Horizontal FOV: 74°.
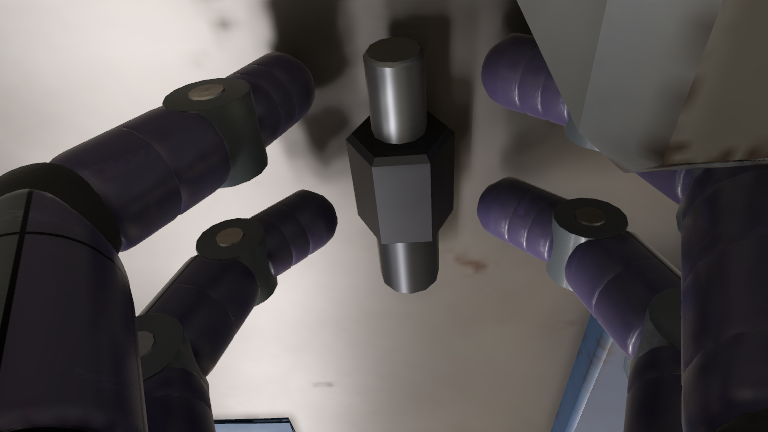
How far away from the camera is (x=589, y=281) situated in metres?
0.13

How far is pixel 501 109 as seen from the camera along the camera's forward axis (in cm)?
16.0

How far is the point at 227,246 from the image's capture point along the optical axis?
140 mm

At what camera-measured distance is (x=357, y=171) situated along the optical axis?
0.15 meters

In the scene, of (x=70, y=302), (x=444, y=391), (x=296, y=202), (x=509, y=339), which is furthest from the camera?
(x=444, y=391)

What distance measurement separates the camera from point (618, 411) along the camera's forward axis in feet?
0.86

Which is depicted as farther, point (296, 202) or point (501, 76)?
point (296, 202)

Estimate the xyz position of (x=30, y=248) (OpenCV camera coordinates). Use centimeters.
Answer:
(-4.7, 0.4, 6.7)

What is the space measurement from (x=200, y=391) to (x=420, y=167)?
77 mm

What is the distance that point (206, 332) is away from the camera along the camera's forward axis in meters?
0.12

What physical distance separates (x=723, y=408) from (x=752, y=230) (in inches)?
0.96

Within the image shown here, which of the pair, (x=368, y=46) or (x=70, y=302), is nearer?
(x=70, y=302)

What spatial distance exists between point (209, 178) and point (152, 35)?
0.06 meters

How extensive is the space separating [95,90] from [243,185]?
53 mm

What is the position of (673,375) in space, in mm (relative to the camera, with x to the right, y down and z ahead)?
(54, 30, 96)

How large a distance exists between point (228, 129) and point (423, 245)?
3.15 inches

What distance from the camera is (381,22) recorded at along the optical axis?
14.0 cm

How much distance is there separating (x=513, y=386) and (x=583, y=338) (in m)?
0.06

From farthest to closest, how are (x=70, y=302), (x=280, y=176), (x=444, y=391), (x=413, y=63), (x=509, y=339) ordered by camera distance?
(x=444, y=391) → (x=509, y=339) → (x=280, y=176) → (x=413, y=63) → (x=70, y=302)

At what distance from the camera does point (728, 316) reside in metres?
0.05

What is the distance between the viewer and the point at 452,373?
275 mm

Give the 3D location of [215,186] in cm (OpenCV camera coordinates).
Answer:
(-3.7, -0.6, 11.1)

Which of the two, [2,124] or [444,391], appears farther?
[444,391]
